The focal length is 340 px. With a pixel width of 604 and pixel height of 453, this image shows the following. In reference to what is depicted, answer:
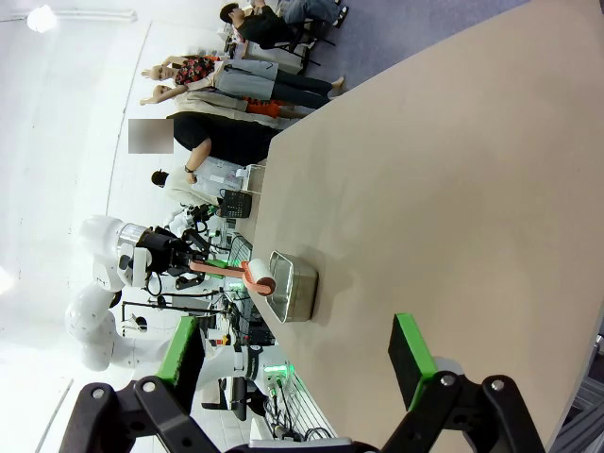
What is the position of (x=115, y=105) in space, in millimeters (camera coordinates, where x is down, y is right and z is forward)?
(-1697, -2486, 3862)

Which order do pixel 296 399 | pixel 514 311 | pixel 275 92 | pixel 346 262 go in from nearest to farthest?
pixel 514 311
pixel 346 262
pixel 296 399
pixel 275 92

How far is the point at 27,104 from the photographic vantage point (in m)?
3.352

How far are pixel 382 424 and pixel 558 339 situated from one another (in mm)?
267

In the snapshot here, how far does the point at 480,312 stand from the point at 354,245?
275 millimetres

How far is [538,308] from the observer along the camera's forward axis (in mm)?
228

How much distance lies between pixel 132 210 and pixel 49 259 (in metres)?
1.412

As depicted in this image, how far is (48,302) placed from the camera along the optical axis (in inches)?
148.75

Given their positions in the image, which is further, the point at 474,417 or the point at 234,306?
the point at 234,306

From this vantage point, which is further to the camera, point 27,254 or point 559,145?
point 27,254

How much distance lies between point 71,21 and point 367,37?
13.728 ft

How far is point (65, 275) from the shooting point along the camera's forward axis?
152.39 inches

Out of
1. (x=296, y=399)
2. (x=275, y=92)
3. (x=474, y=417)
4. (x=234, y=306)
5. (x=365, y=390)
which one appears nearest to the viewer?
(x=474, y=417)

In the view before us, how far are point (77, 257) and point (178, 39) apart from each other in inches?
129.50

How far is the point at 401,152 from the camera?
0.449 m

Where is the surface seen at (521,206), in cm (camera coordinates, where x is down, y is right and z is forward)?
(-2.4, 19.2, 25.9)

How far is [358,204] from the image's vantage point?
21.57 inches

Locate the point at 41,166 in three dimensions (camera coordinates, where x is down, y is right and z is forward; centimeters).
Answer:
(-89.1, -349.1, 358.5)

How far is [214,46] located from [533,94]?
16.019 feet

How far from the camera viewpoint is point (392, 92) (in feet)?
1.589

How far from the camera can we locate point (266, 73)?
2.738 m

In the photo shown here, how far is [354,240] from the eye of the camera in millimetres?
546

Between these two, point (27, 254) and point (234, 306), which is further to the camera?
point (27, 254)
